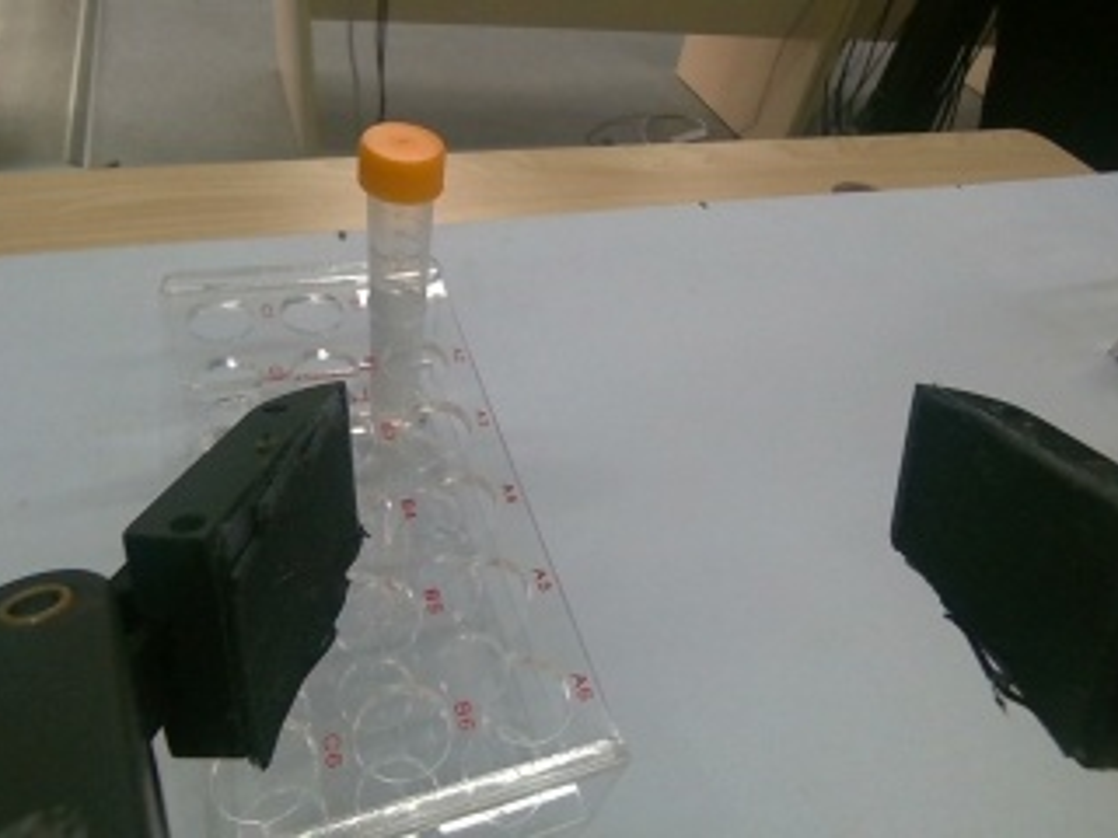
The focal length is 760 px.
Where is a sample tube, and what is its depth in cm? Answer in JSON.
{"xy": [403, 148], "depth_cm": 18.1}
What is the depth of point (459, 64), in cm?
210.9
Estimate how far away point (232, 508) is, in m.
0.068
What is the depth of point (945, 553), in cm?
9.1
